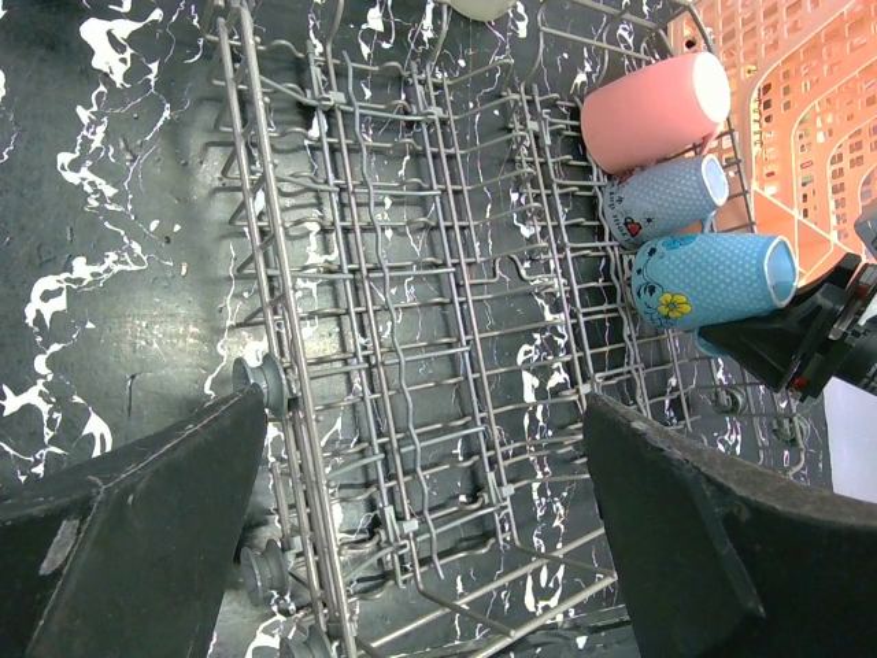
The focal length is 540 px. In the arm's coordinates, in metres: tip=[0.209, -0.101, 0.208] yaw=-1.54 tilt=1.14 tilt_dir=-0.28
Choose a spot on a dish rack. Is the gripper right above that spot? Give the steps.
Dish rack: pixel (436, 266)
Spot straight below the gripper: (298, 409)
Error right in the image ≈ 0.133 m
Error up in the image ≈ 0.110 m
Image right, in the arm's axes = (cos(yaw), sin(yaw)) = (cos(-1.54), sin(-1.54)) = (0.031, -1.000)
Image up, in the arm's axes = (-sin(yaw), cos(yaw)) = (1.000, 0.031)
Move = error right · image right + error up · image up = 0.133 · (0.031, -1.000) + 0.110 · (1.000, 0.031) = (0.114, -0.130) m
Target = tip + move = (0.209, -0.101) + (0.114, -0.130) = (0.323, -0.231) m
Length of the move = √(0.114² + (-0.130)²) = 0.173 m
Lined up (within 0.02 m)? 0.173 ≥ 0.02, so no
